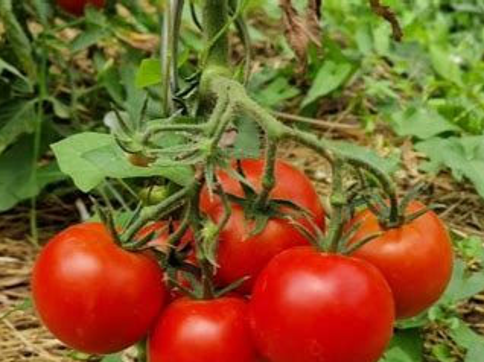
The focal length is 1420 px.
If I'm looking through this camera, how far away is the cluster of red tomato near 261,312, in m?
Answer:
0.671 meters
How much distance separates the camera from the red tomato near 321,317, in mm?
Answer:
660 millimeters
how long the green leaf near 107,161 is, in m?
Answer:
0.070 meters
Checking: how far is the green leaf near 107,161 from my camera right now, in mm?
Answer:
706 millimeters
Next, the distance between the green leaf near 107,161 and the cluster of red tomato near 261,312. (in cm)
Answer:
11.2 centimeters
